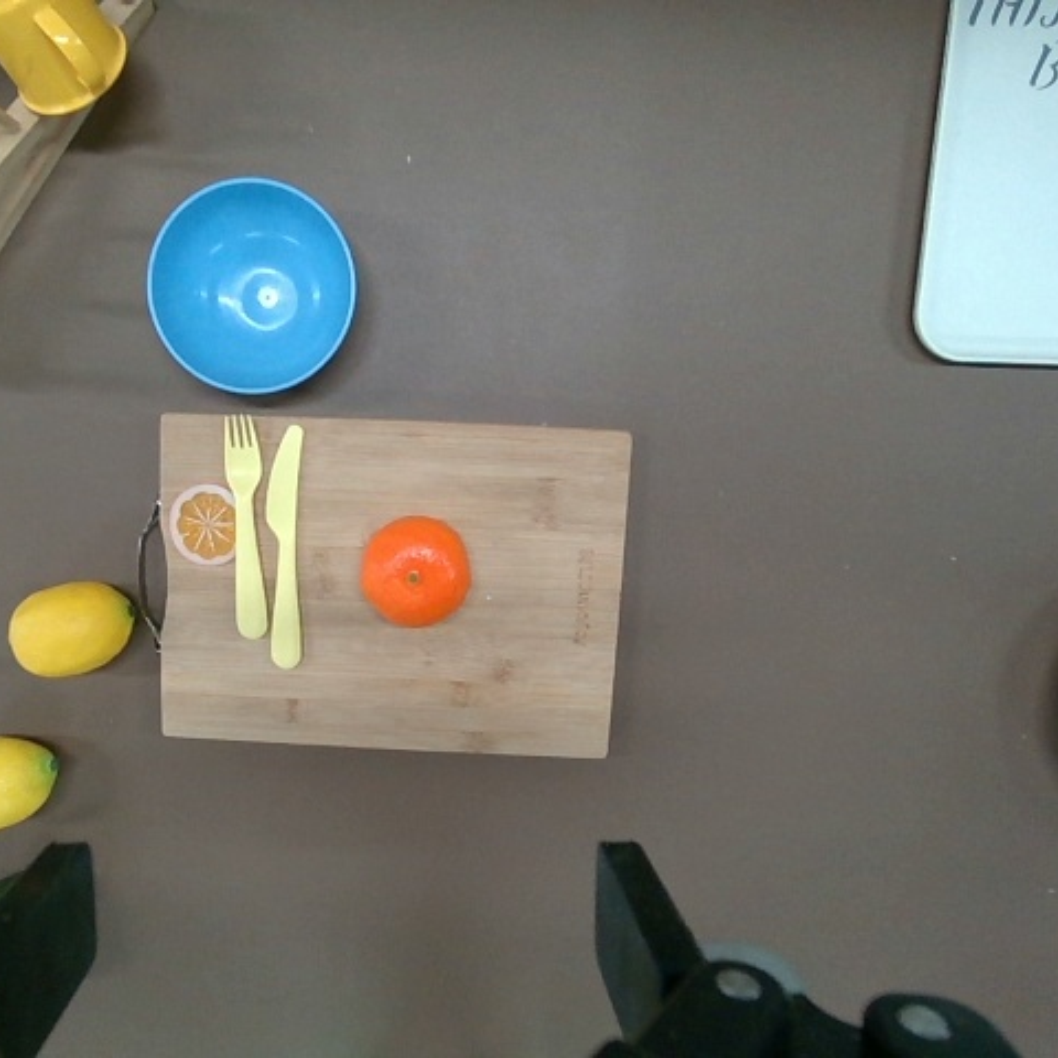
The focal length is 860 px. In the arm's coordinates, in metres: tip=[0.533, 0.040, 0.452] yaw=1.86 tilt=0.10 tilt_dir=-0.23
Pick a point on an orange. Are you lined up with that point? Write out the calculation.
Orange: pixel (417, 574)
Spot straight below the gripper: (416, 523)
Gap right in the image ≈ 0.001 m
Gap up in the image ≈ -0.028 m
Image right, in the arm's axes = (cos(yaw), sin(yaw)) = (cos(1.86), sin(1.86)) = (-0.285, 0.958)
Image up, in the arm's axes = (-sin(yaw), cos(yaw)) = (-0.958, -0.285)
Move = gap right × image right + gap up × image up = 0.001 × (-0.285, 0.958) + (-0.028) × (-0.958, -0.285) = (0.027, 0.009) m
New position = tip + move = (0.533, 0.040) + (0.027, 0.009) = (0.560, 0.049) m
Length of the move = √(0.027² + 0.009²) = 0.028 m
Lined up (within 0.02 m)? 0.028 ≥ 0.02, so no
